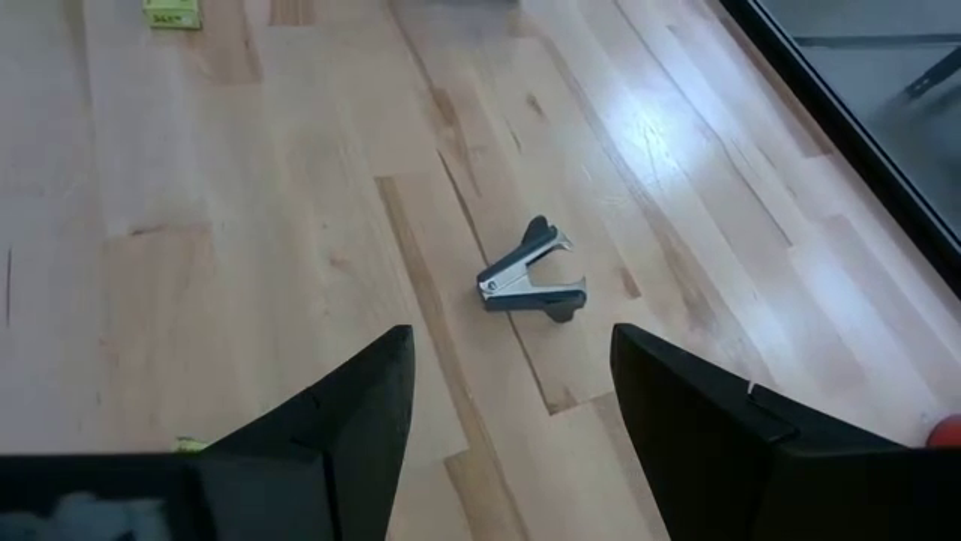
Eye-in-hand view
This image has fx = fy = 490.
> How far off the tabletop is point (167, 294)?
Its height is 0 millimeters.
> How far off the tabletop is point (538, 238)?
Its height is 25 millimeters.
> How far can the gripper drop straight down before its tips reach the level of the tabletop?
The tips are 132 millimeters up.
